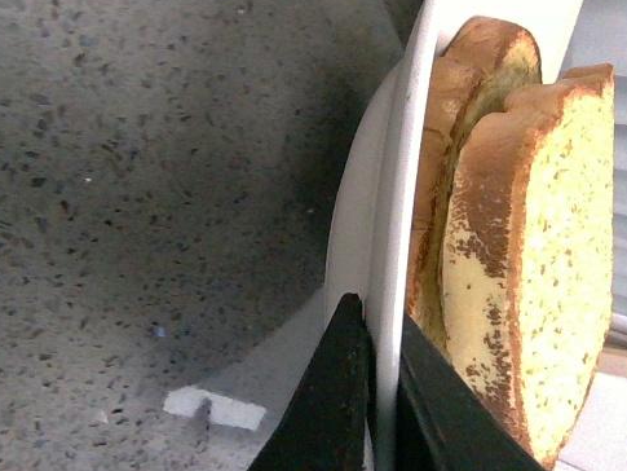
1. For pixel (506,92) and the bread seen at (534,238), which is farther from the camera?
pixel (506,92)
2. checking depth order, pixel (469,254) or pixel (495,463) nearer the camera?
pixel (495,463)
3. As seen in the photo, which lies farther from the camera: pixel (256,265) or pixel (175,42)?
pixel (256,265)
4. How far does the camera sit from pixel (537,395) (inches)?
approximately 5.3 in
